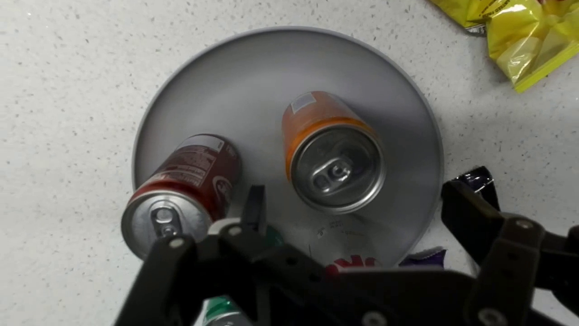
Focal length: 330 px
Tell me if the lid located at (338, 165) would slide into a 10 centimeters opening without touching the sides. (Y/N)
Y.
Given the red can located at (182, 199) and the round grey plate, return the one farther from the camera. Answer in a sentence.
It's the round grey plate.
